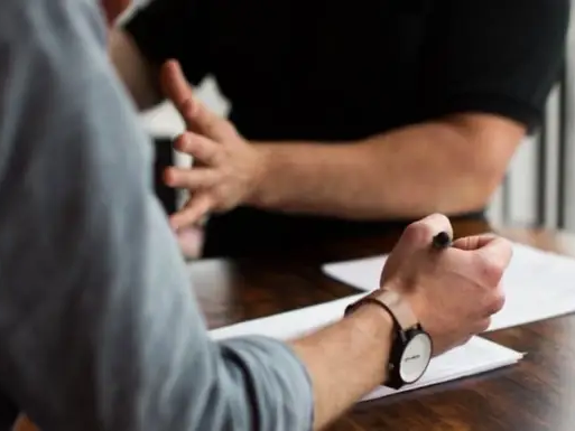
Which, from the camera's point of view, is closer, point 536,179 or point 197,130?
point 197,130

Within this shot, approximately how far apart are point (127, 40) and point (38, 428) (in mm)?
995

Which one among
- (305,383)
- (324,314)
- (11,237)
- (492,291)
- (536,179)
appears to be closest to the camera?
(11,237)

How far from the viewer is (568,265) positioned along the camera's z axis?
115cm

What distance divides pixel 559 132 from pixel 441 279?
6.71 ft

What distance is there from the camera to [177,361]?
580 millimetres

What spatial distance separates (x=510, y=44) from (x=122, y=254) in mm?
843

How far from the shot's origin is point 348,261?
1.20m

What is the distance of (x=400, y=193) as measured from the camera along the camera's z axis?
1.27 m

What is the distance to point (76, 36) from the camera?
1.77ft

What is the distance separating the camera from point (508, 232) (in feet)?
4.27

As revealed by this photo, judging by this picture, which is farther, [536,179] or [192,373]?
[536,179]

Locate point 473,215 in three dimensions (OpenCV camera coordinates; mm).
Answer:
(212, 0, 1339)

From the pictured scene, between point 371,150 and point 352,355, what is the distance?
1.97 ft

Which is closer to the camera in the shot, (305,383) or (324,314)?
(305,383)

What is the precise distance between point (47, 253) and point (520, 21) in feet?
2.88

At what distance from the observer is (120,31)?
1.50 m

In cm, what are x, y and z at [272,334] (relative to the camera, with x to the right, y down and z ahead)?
(-1, 10, 94)

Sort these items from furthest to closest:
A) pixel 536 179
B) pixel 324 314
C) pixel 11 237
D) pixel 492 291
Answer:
pixel 536 179 → pixel 324 314 → pixel 492 291 → pixel 11 237

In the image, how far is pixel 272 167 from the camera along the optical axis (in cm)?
123

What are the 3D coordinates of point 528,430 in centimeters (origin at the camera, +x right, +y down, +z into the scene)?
(16, 14, 79)

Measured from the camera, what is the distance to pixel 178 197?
1.24 metres

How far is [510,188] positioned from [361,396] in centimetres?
173
